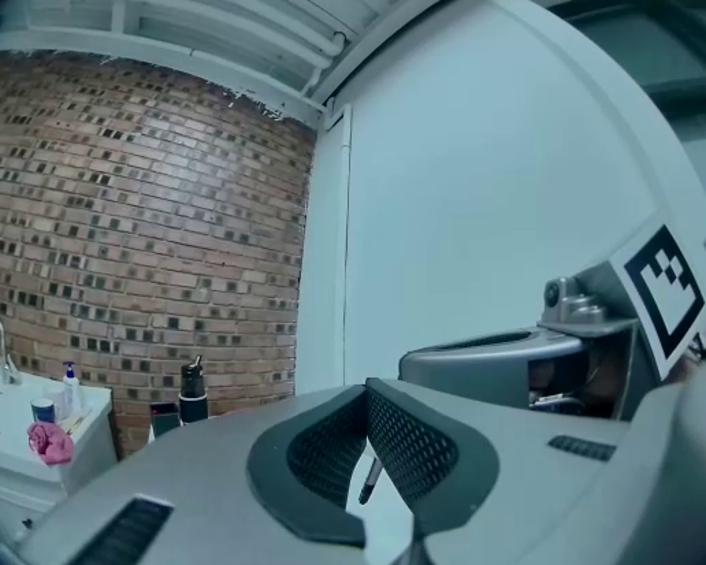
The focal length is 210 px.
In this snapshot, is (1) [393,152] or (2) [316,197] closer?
(1) [393,152]

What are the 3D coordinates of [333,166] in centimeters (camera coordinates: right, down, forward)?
(-11.2, -63.3, 103.6)

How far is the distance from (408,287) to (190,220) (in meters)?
0.953

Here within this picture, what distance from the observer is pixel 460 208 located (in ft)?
1.600

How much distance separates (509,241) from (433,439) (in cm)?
48.4

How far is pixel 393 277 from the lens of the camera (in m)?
0.627

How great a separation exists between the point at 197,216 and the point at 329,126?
0.962 m

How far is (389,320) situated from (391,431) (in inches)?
21.29

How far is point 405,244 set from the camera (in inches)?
23.99

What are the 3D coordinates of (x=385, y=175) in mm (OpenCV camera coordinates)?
(118, -402, 719)

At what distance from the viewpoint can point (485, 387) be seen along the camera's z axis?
8.8 centimetres

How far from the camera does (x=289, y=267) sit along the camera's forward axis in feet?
3.540

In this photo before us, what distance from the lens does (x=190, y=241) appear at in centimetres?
77.5

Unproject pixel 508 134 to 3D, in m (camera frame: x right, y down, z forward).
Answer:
(0.404, -0.393, 0.392)

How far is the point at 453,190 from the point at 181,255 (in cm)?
104.9

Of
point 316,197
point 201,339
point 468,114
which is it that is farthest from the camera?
point 316,197

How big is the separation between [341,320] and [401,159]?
631mm

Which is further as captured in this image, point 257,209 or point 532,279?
point 257,209

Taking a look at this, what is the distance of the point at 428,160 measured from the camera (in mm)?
580

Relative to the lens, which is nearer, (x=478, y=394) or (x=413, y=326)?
(x=478, y=394)

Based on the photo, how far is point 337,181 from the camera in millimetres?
968

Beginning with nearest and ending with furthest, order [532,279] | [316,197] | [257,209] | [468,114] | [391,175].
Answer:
[532,279] < [468,114] < [391,175] < [257,209] < [316,197]

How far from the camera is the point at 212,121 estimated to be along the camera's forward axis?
84.0cm
